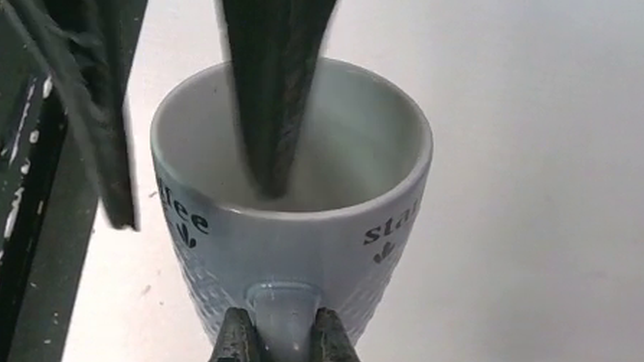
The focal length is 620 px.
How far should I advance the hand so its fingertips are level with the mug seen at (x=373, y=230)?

1.0 cm

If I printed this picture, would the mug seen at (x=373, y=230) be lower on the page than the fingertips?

No

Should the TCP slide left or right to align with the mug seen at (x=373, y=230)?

Right

